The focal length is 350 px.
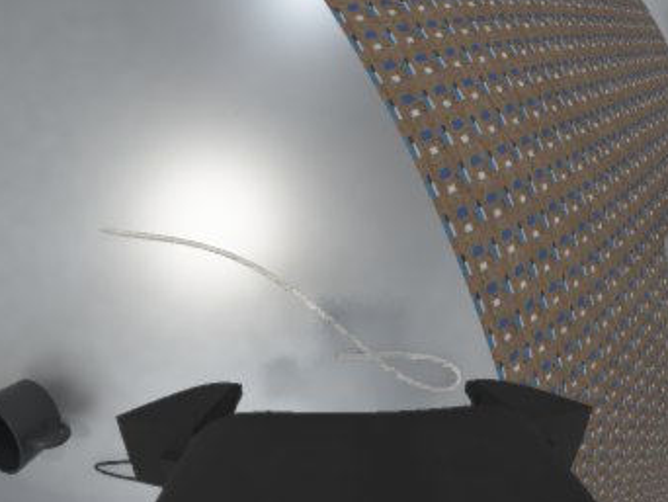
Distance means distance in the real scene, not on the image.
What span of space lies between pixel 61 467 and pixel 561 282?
1.78 m

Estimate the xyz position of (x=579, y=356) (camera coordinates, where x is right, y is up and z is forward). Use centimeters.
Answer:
(124.3, -52.3, 139.3)

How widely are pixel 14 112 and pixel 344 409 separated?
0.51 m

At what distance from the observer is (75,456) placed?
0.26 metres

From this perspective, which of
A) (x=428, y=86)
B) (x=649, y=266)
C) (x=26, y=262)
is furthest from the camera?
(x=649, y=266)

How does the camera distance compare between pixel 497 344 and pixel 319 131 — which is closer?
pixel 319 131

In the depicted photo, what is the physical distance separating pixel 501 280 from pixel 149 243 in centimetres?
133.4

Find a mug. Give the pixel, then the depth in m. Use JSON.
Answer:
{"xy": [24, 418], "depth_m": 0.205}

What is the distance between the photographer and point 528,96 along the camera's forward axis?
138.9 cm

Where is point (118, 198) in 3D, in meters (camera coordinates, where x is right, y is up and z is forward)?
(-0.207, 0.052, 0.287)

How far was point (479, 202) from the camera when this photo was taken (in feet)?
4.27

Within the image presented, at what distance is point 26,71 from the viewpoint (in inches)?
10.36

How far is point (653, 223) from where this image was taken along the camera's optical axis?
1.58 metres

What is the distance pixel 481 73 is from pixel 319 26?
1345mm

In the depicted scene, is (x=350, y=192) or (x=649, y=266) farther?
(x=649, y=266)

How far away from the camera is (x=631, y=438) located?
1516mm

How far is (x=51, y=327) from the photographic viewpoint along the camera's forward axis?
0.874 ft

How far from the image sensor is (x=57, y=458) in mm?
255
